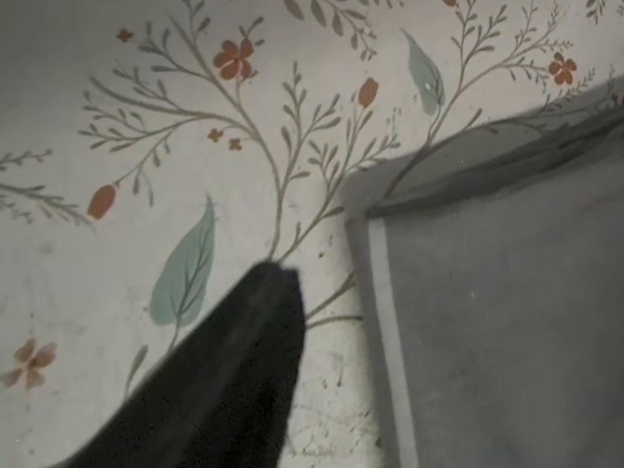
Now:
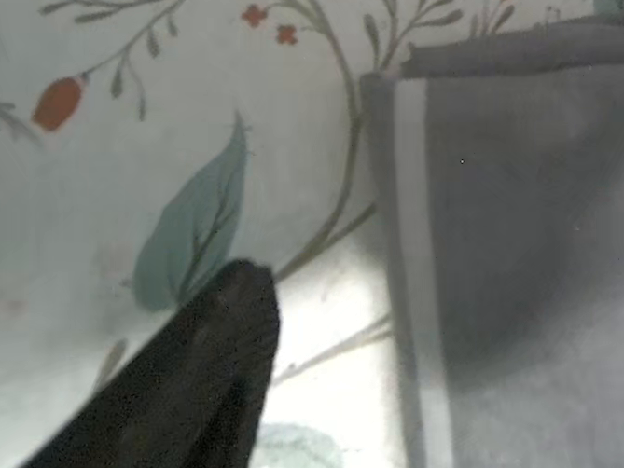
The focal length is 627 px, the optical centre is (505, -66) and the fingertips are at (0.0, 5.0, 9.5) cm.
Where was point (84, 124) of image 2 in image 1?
[118, 212]
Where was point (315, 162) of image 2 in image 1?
[256, 221]
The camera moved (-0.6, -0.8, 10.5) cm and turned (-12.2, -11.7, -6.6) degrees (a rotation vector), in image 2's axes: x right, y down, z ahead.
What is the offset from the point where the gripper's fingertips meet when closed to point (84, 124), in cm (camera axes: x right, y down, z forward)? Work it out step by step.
In image 1: (118, 212)
Lens distortion: small
Without the rotation = (118, 212) rotated by (12.2, 11.7, 6.6) degrees = (276, 14)
Parallax in x = 276 - 84 = 192 px
Pixels from centre = 276 - 505 = -229 px
Depth = (focal length * move right - pixels from centre * move ahead) / parallax = (627 * (-0.6) - (-229) * 10.5) / 192 = (-376.2 - (-2404.5)) / 192 = 2028.3 / 192 = 10.6 cm
Right of the camera ≈ -7.2 cm
Down from the camera ≈ 3.0 cm
Offset = (right, down, depth) - fingertips = (-7.2, 3.0, 10.6) - (0.0, 5.0, 9.5) = (-7.2, -2.0, 1.1) cm
Is that point where the fingertips would close? no
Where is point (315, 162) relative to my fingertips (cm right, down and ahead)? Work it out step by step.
In image 1: (256, 221)
Lens distortion: small, but non-square pixels can throw off triangulation
Depth ≈ 12.0 cm
Right of the camera ≈ -3.6 cm
Down from the camera ≈ 4.1 cm
Offset = (right, down, depth) - fingertips = (-3.6, 4.1, 12.0) - (0.0, 5.0, 9.5) = (-3.6, -0.9, 2.5) cm
Is that point where the fingertips would close? no
